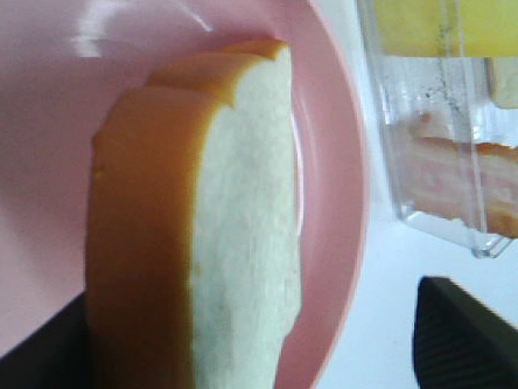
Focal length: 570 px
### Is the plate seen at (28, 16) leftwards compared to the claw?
Yep

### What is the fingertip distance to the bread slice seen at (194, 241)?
Approx. 4.3cm

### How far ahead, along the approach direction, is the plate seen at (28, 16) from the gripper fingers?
Approx. 7.1cm

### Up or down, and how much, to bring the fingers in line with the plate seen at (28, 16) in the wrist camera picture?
Up 5.4cm

